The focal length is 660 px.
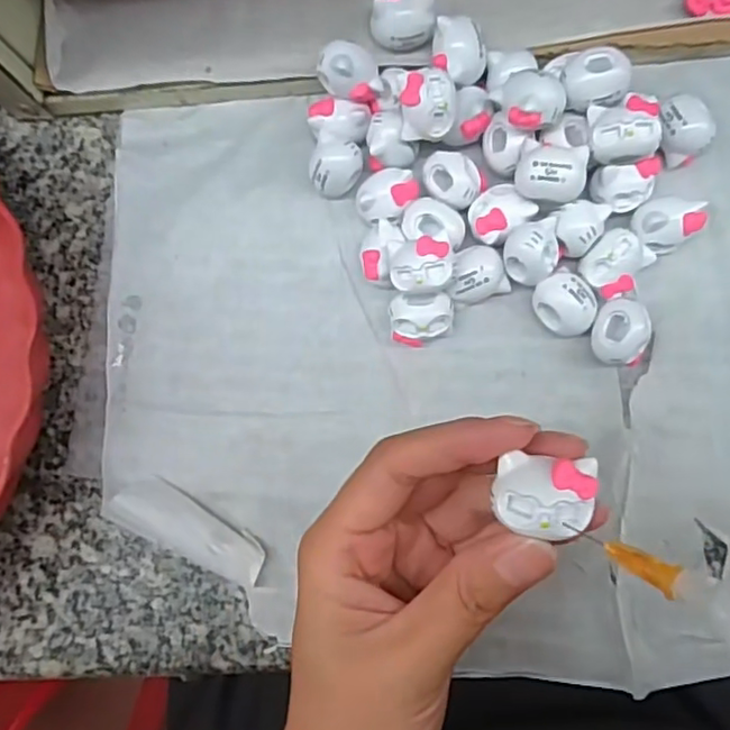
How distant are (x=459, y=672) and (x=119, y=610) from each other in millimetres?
140

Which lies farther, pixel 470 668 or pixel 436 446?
pixel 470 668

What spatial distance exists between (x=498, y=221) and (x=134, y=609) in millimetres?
214

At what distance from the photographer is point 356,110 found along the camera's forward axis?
266mm

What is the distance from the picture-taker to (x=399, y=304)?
0.25 meters

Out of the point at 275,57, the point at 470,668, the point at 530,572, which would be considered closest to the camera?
the point at 530,572

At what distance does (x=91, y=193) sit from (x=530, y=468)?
0.776ft

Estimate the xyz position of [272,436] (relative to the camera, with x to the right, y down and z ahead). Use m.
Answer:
(-0.038, 0.029, 0.271)

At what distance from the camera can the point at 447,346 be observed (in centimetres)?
26.7

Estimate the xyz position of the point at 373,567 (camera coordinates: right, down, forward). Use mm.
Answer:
(2, 58, 189)

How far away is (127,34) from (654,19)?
0.22 meters

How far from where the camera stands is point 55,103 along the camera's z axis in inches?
11.56

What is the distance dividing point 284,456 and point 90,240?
13.3cm

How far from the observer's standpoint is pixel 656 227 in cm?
24.7

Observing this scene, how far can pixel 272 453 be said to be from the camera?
0.27 meters

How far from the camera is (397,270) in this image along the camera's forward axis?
24.8cm

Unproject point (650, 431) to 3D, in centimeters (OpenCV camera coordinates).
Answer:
(11.0, 2.6, 25.2)

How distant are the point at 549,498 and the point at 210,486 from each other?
6.05 inches

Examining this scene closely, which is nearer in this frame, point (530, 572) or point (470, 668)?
point (530, 572)

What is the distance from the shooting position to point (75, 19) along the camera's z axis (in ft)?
0.91

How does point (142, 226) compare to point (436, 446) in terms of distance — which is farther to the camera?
point (142, 226)

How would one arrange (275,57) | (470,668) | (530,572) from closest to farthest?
(530,572), (470,668), (275,57)

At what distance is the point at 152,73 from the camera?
280 mm
